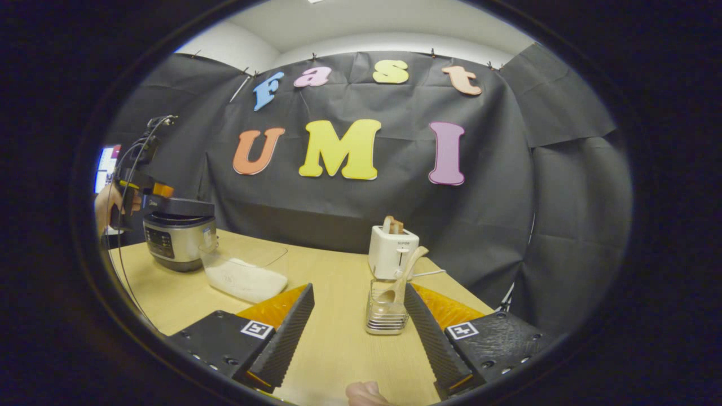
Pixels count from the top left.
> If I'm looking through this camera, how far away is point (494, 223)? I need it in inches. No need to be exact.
Around 25in.
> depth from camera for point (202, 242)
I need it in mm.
It's roughly 369mm from the lens.
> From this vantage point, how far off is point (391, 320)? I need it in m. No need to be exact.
I'd say 0.28m.
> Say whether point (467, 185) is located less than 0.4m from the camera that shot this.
no
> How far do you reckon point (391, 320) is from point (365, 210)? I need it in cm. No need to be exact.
approx 52cm
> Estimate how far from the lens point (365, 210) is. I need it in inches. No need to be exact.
Roughly 29in.
